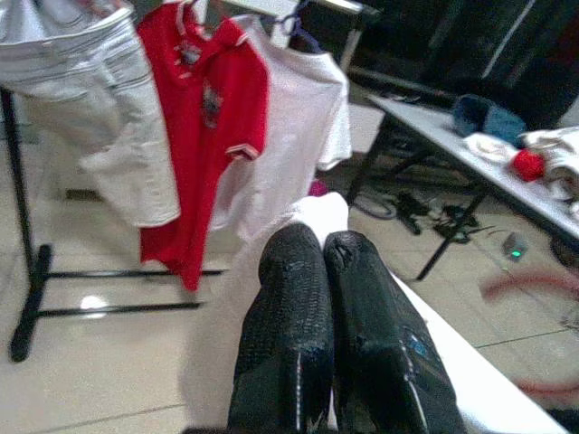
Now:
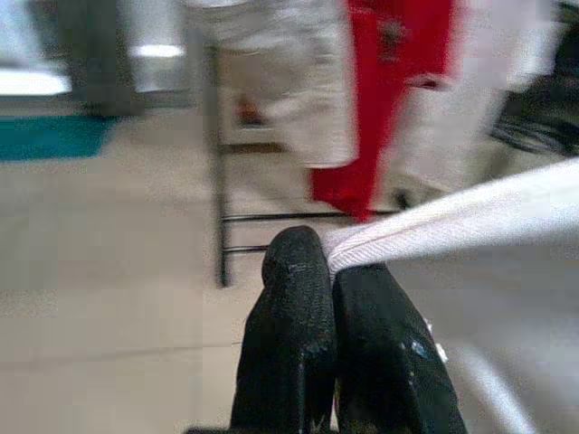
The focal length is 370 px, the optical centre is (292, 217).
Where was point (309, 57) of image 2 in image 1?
[120, 114]
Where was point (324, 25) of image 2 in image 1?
[131, 84]
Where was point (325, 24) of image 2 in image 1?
[131, 84]
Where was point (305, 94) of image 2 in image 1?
[119, 150]
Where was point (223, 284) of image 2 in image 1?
[16, 356]
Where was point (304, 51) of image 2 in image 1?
[113, 107]
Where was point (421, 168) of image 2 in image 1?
[256, 231]
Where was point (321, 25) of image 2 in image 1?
[128, 84]
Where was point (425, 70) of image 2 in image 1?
[243, 140]
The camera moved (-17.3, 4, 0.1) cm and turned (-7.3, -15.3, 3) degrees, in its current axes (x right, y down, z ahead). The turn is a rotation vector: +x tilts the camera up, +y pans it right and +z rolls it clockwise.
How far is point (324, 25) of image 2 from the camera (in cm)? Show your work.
Same point in image 1: (131, 84)
Lens distortion: small
Corrected for the turn = (131, 84) rotated by (7.3, 15.3, -3) degrees = (226, 47)
Shift in x = 226 − 324 = -98 px
Pixels from centre = 226 − 292 = -66 px
Depth = (focal length × move right − pixels from centre × move ahead) ÷ shift = (370 × (-17.3) − (-66) × 0.1) ÷ (-98) = (-6401 − (-6.6)) ÷ (-98) = -6394.4 ÷ (-98) = 65.2 cm
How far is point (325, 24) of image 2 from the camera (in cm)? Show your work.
Same point in image 1: (131, 84)
Lens distortion: small
Corrected for the turn = (131, 84) rotated by (7.3, 15.3, -3) degrees = (226, 47)
Shift in x = 226 − 325 = -99 px
Pixels from centre = 226 − 292 = -66 px
Depth = (focal length × move right − pixels from centre × move ahead) ÷ shift = (370 × (-17.3) − (-66) × 0.1) ÷ (-99) = (-6401 − (-6.6)) ÷ (-99) = -6394.4 ÷ (-99) = 64.6 cm
